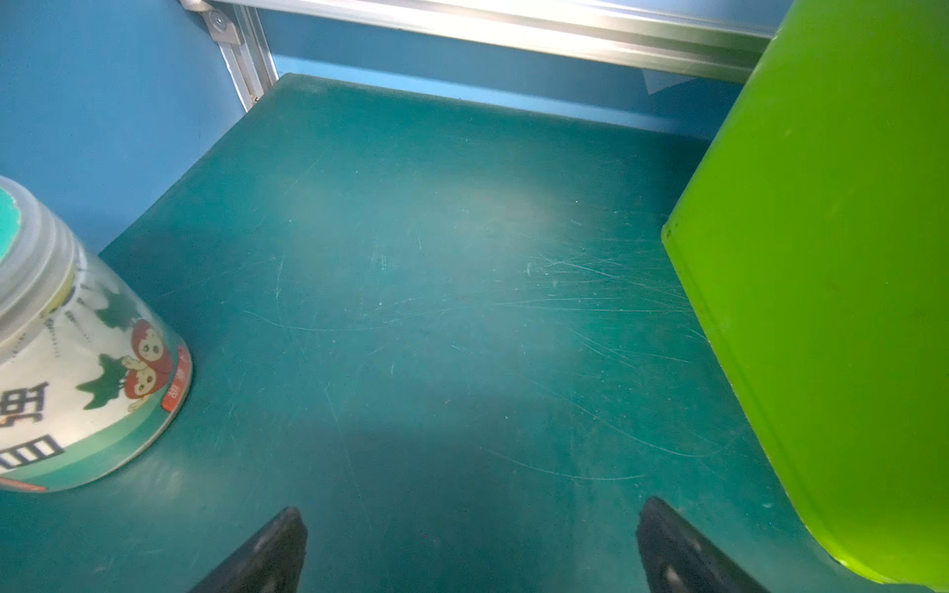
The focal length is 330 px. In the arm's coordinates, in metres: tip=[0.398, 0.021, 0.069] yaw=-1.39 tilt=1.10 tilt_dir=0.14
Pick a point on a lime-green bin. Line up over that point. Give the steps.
Lime-green bin: pixel (805, 233)
Where the gripper would land: (453, 541)
Error right in the picture ≈ 0.150 m
Error up in the picture ≈ 0.101 m
Picture right, in the arm's axes = (cos(yaw), sin(yaw)) = (cos(-1.39), sin(-1.39)) = (0.180, -0.984)
Picture up, in the arm's axes = (-sin(yaw), cos(yaw)) = (0.984, 0.180)
Move = error right × picture right + error up × picture up = 0.150 × (0.180, -0.984) + 0.101 × (0.984, 0.180) = (0.126, -0.129) m
Target = tip + move = (0.398, 0.021) + (0.126, -0.129) = (0.524, -0.108) m
Distance to move = √(0.126² + (-0.129)²) = 0.180 m
Lined up before the move (within 0.02 m)? 0.180 ≥ 0.02, so no
